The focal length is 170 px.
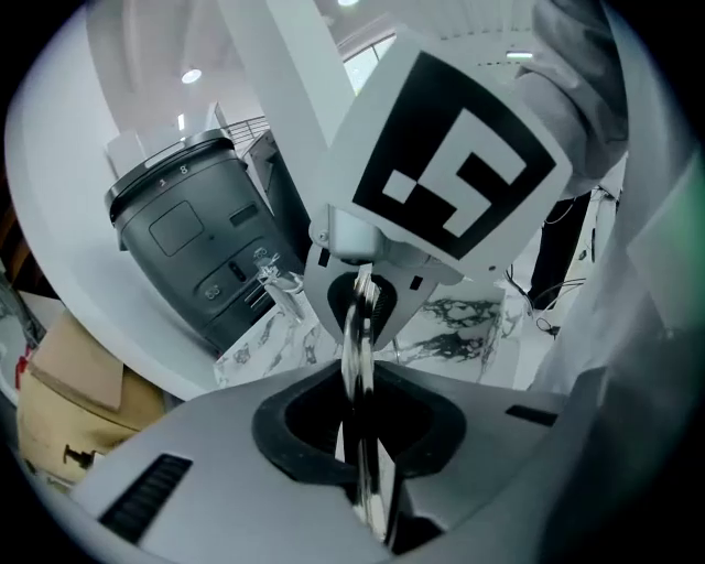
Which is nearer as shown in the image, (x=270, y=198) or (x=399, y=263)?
(x=399, y=263)

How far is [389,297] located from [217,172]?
2.363 feet

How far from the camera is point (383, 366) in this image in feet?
0.244

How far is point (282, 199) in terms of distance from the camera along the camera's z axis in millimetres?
909

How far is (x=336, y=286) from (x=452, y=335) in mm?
354

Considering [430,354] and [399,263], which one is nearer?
[399,263]

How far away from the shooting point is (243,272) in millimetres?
588

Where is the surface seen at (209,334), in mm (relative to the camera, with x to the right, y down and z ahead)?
(-574, 221, 540)

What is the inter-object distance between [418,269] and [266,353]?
37.4 centimetres

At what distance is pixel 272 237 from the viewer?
67.2 cm

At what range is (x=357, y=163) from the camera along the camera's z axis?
0.170ft

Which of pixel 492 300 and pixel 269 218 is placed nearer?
pixel 492 300

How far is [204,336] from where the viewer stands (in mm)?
541

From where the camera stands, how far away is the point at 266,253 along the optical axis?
652 mm

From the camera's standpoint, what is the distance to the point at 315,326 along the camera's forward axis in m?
0.364

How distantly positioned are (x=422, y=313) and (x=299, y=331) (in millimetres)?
307

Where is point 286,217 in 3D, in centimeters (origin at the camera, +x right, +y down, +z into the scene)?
(-40.0, -39.3, 96.7)
